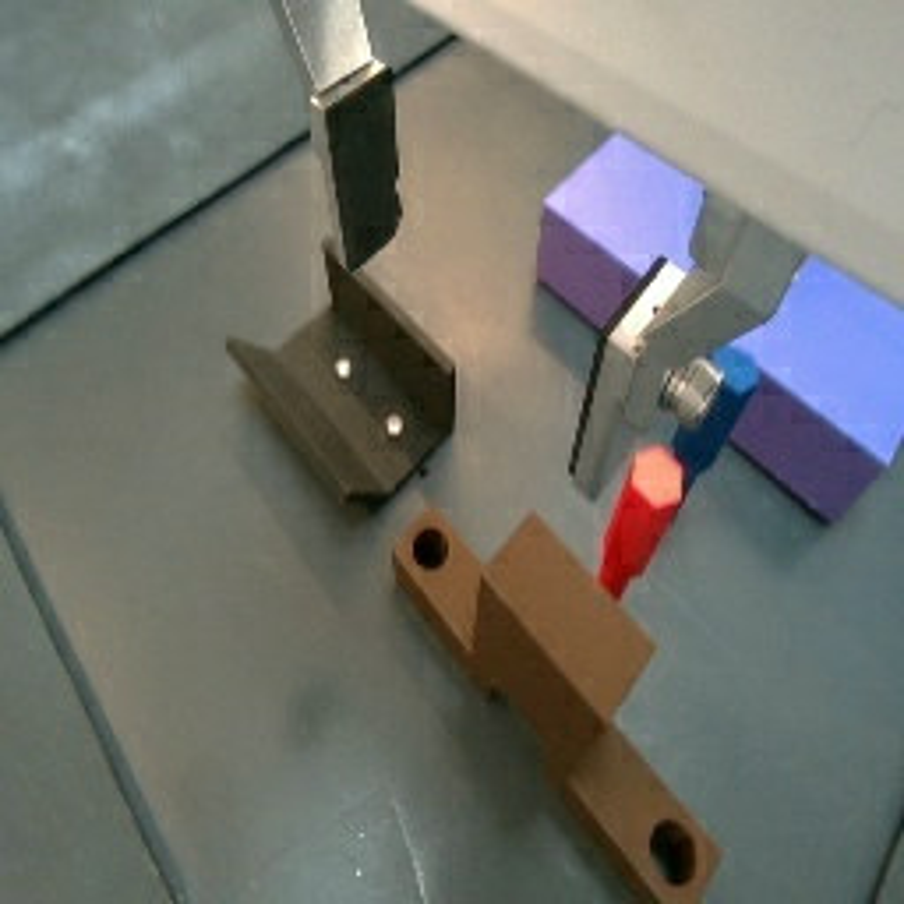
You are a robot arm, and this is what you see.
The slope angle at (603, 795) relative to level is 1°.
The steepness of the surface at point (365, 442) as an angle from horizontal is 2°.
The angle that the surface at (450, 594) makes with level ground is 1°.
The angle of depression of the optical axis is 56°.
